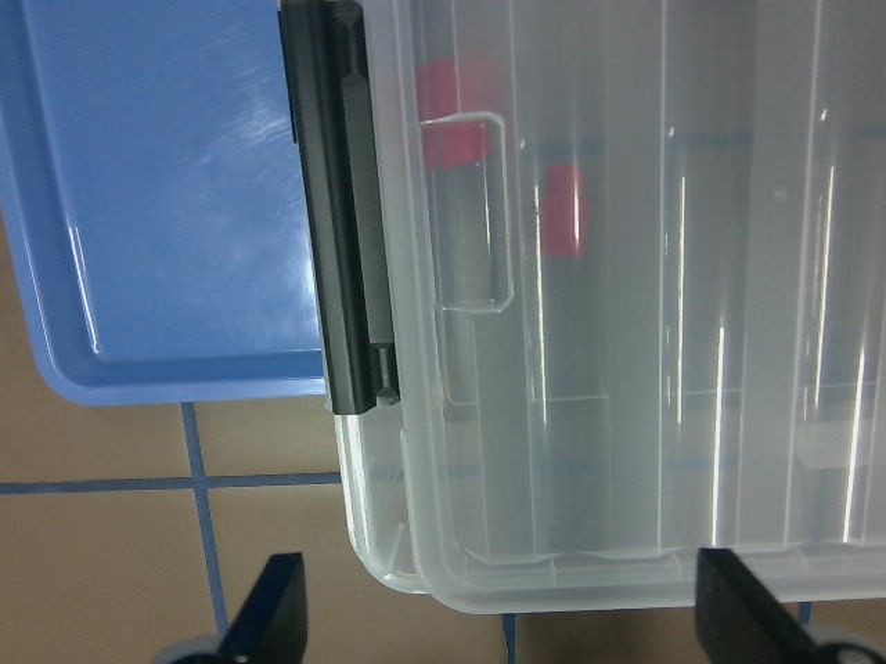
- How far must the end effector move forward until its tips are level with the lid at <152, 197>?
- 30.1 centimetres.
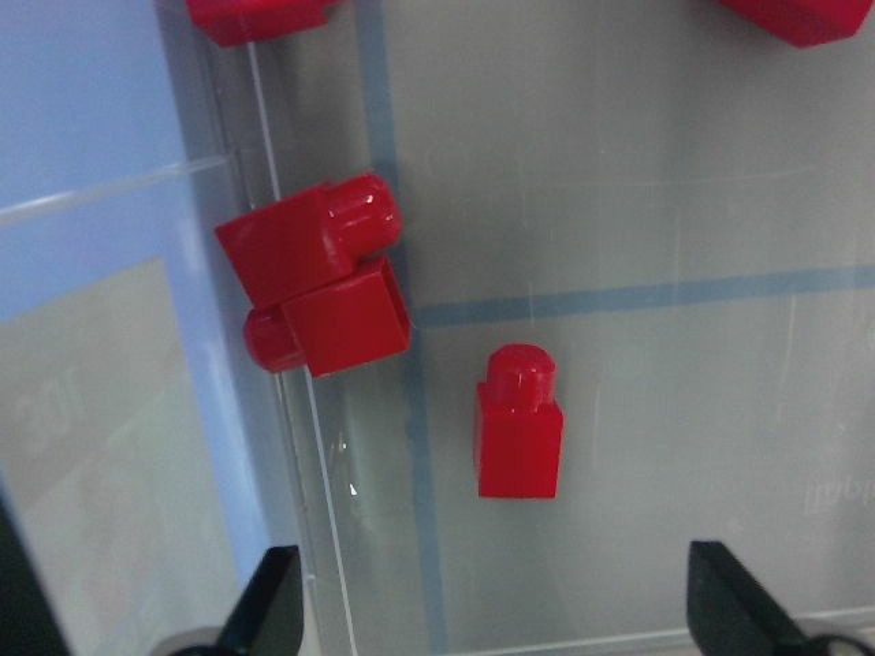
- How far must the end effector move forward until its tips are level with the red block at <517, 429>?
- 7.9 centimetres.
